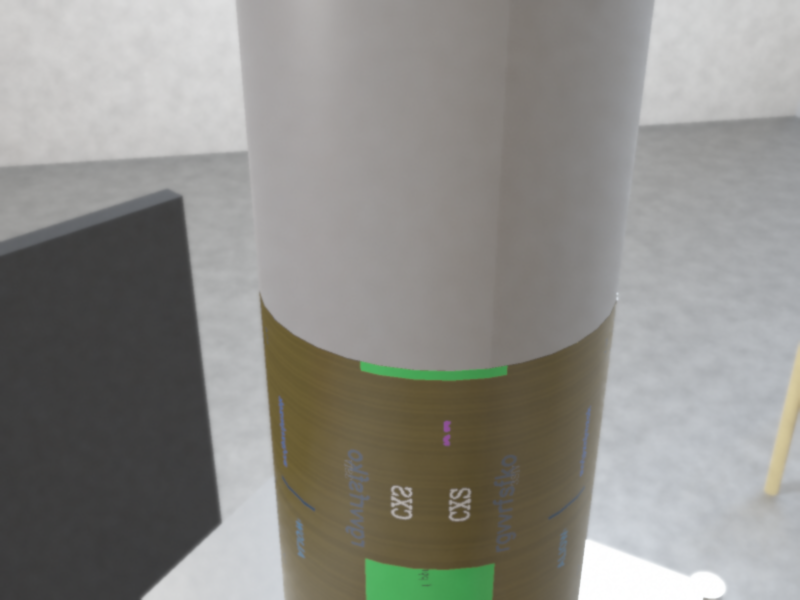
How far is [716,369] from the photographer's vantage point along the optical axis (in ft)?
7.651

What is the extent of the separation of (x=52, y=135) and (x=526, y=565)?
3.559 metres

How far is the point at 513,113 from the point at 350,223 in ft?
0.125

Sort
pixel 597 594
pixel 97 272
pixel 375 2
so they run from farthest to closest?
1. pixel 97 272
2. pixel 597 594
3. pixel 375 2

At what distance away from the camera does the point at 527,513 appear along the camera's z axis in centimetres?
22.5

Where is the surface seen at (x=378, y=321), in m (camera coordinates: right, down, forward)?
(-0.004, 0.004, 0.196)

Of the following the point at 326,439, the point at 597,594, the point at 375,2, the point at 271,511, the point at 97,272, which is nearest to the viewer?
the point at 375,2

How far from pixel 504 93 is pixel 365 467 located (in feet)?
0.299

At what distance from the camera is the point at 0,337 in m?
0.631

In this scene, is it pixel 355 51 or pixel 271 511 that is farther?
pixel 271 511

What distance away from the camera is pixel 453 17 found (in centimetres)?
16.4

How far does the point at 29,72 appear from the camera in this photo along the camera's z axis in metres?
3.361

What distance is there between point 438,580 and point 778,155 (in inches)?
145.97

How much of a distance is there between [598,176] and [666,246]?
284.4cm

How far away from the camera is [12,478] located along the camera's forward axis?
0.676 m

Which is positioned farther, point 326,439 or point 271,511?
point 271,511

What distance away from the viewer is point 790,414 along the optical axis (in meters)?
1.835

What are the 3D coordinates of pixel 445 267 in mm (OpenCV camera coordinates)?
(9, -6, 187)

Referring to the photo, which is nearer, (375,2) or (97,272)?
(375,2)

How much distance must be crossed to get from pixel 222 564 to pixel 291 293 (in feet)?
0.629

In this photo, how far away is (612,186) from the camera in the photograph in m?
0.197

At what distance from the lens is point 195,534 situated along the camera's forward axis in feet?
2.722

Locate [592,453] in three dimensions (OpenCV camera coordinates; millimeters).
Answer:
(48, 38, 238)
